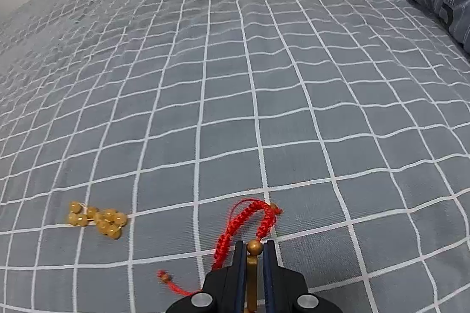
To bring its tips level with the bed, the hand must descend 2.8 cm.
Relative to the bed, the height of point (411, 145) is 0.0 cm.
